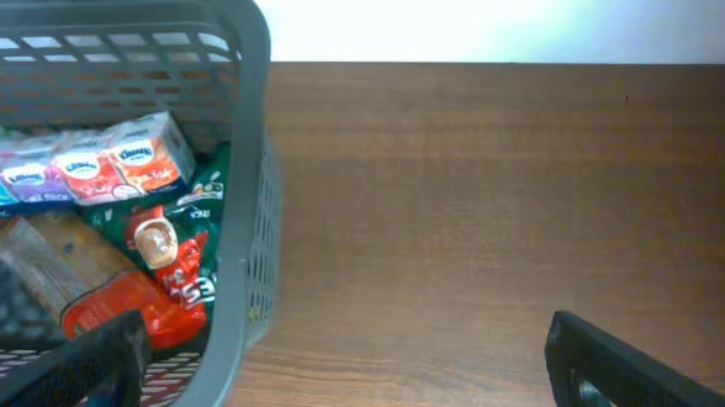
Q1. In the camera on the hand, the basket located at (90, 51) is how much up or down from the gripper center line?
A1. Around 1.3 inches up, I think.

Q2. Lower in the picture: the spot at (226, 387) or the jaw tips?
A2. In the picture, the spot at (226, 387) appears lower than the jaw tips.

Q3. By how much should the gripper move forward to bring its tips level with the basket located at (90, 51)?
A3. The basket located at (90, 51): 11.0 inches.

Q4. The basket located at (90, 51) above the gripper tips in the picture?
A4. Yes.

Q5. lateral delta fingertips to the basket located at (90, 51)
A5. For the basket located at (90, 51): 8.7 inches to the left.

